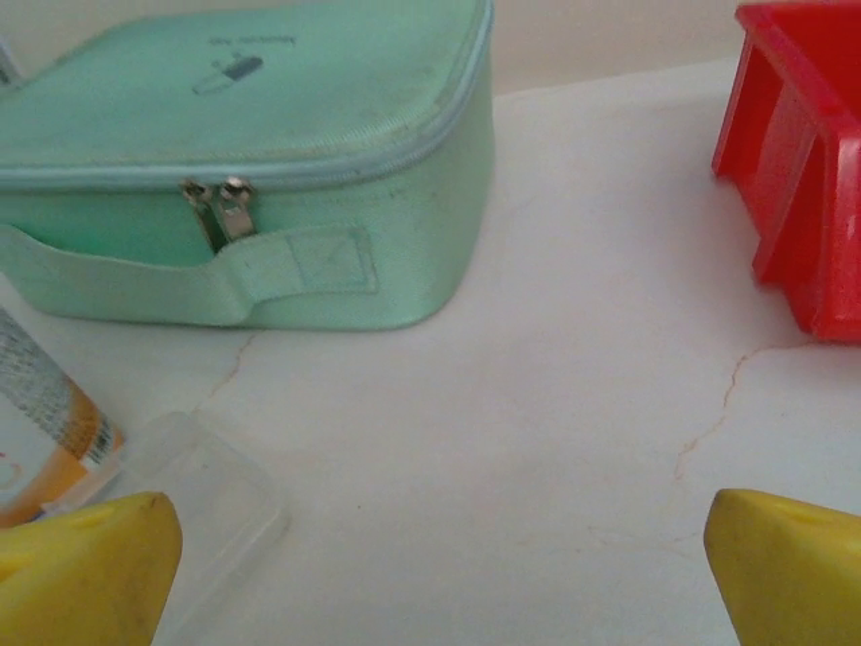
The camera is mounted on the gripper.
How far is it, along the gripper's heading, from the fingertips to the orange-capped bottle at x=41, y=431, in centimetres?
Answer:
6.8cm
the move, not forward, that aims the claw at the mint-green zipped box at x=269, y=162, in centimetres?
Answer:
left by 6.0cm, then up by 4.2cm
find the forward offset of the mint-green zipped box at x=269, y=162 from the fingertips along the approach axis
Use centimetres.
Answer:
12.4cm
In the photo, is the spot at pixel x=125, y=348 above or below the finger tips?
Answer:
above
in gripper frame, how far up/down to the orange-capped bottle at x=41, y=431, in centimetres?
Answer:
down by 3.4cm
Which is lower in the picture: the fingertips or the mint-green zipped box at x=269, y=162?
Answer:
the fingertips
